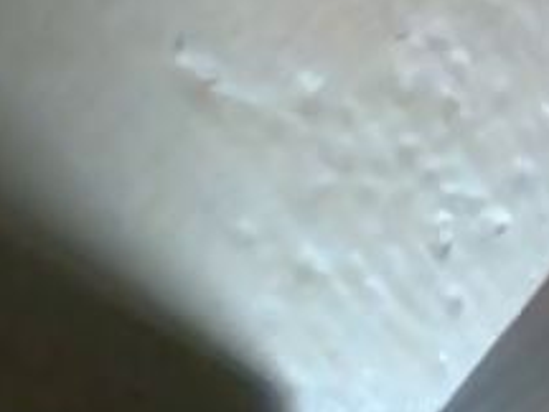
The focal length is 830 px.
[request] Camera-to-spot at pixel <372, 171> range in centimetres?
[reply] Approximately 9.8 cm
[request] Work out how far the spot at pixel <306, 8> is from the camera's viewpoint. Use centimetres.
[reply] Approximately 8.8 cm
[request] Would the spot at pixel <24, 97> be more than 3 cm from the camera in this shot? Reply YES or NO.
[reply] YES
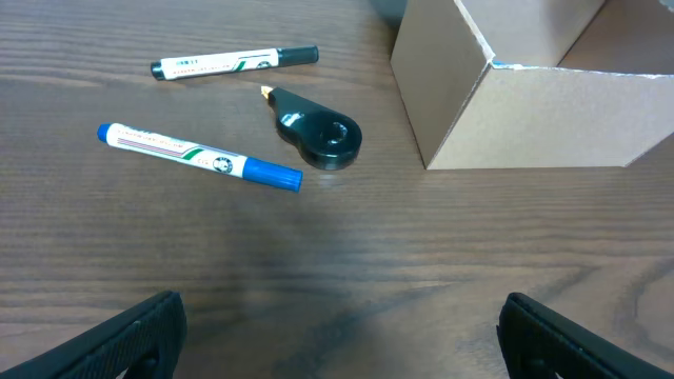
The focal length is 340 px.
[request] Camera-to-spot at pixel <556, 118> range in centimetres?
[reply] Approximately 22.6 cm
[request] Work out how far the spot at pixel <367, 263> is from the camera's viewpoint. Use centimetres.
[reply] Approximately 21.7 cm
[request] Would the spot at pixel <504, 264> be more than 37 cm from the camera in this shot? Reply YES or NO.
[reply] NO
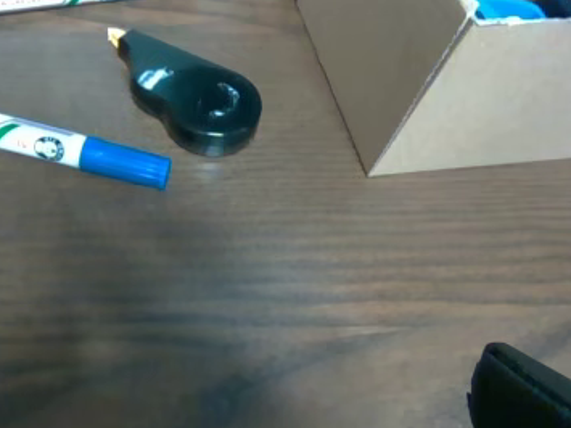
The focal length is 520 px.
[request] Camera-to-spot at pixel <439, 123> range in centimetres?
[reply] Approximately 23.6 cm
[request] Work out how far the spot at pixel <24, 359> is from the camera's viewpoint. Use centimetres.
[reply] Approximately 18.4 cm
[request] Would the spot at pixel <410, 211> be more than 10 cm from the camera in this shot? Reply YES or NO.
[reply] YES
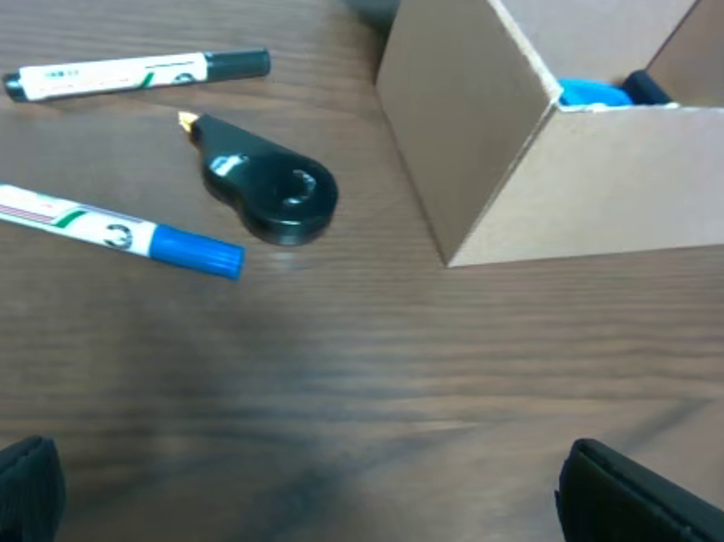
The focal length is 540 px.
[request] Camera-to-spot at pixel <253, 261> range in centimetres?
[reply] Approximately 24.2 cm
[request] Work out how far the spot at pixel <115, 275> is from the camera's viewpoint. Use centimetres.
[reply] Approximately 22.1 cm
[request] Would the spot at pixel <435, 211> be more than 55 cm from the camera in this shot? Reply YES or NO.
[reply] NO
